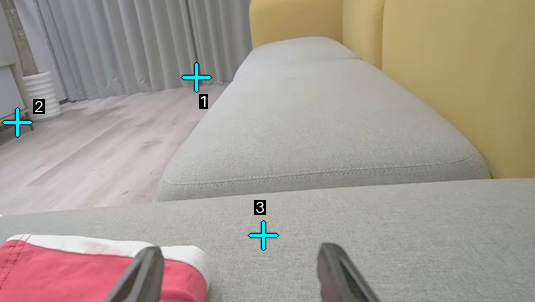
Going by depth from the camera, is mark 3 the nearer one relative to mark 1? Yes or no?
Yes
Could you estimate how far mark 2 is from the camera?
312.7cm
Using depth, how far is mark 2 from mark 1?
163.8cm
